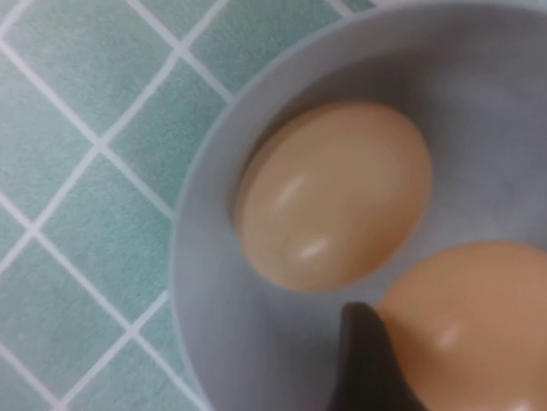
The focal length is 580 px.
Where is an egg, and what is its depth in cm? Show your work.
Position in the image: (333, 195)
Endpoints: (241, 241), (427, 148)
Size in pixels = sqrt((427 - 241)**2 + (241 - 148)**2) = 208 px
True size ~ 5.7 cm
Depth = focal length * true size / size in pixels = 580 * 5.7 / 208 = 15.9 cm
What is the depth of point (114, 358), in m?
0.211
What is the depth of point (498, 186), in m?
0.170
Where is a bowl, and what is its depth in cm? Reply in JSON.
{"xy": [477, 72], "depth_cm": 15.9}
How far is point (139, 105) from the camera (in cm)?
19.2
